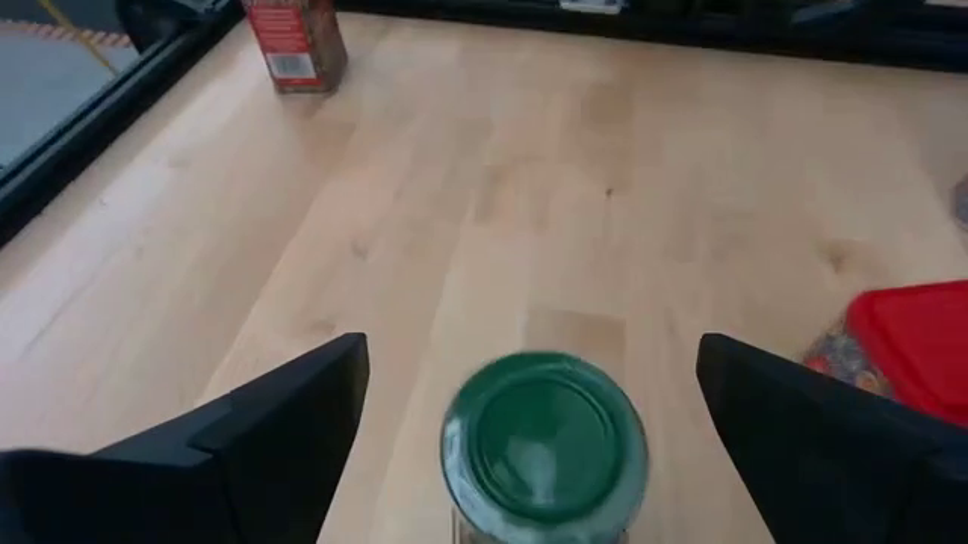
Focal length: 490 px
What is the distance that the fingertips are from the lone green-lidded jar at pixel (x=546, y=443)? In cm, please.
1.7 centimeters
